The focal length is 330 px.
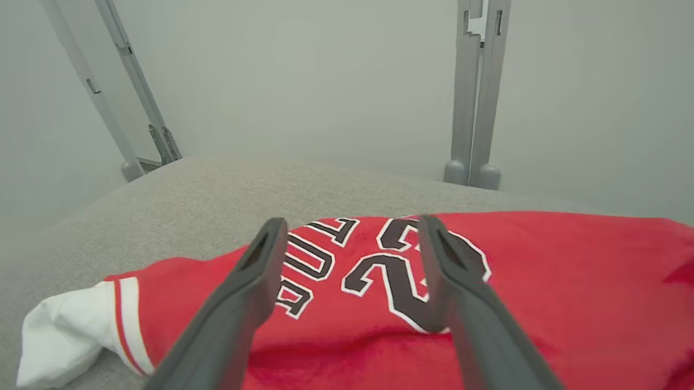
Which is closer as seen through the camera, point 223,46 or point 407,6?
point 407,6

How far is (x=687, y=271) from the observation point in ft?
0.714

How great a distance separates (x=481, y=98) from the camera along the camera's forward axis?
57.8 centimetres

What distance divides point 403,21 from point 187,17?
1.872 ft

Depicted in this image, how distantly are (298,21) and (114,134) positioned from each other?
553 millimetres

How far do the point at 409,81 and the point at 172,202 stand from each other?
458 millimetres

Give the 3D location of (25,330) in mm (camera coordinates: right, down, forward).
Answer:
(-226, 95, 216)

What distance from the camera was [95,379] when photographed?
215 mm

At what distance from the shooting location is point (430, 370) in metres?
0.165

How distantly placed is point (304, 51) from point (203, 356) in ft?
2.379

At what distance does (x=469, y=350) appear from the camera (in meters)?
0.069

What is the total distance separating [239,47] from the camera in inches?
30.81

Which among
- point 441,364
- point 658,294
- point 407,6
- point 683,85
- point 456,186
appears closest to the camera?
point 441,364

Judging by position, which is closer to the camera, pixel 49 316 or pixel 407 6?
pixel 49 316

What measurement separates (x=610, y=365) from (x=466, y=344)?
132 mm

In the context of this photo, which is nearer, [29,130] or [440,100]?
[440,100]

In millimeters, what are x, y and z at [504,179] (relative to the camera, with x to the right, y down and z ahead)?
(300, -29, 634)

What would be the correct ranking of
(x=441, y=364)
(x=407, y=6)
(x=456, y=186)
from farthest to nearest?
(x=407, y=6) > (x=456, y=186) > (x=441, y=364)

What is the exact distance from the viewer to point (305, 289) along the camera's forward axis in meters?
0.216

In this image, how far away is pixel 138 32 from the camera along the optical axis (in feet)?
3.065

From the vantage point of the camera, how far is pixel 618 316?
19.4cm

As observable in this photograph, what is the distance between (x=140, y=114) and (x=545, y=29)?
1.204m

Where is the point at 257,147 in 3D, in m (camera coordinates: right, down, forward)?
(-0.252, -0.135, 0.933)
